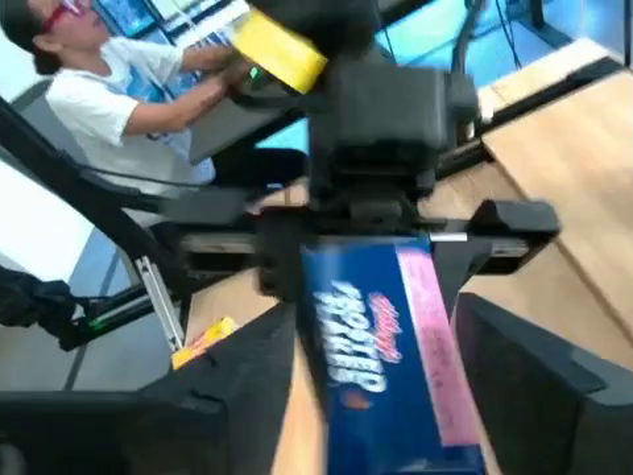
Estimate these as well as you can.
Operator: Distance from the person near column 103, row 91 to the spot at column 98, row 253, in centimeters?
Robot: About 233.0 cm
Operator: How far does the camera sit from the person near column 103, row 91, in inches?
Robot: About 44.0 in
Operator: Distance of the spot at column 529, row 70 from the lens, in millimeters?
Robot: About 688 mm
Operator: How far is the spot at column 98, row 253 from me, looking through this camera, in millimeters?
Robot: About 3151 mm
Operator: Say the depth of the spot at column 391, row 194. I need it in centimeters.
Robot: About 20.2 cm
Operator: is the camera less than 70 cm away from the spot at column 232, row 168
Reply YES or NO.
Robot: NO
